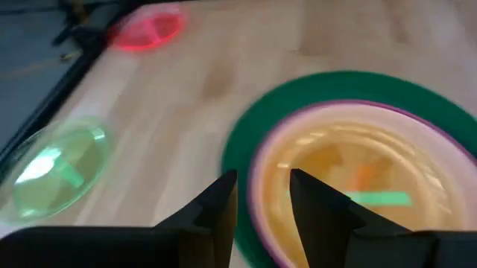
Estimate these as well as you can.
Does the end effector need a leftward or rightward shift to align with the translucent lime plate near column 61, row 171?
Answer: left
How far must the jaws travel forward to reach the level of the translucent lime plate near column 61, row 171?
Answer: about 189 mm
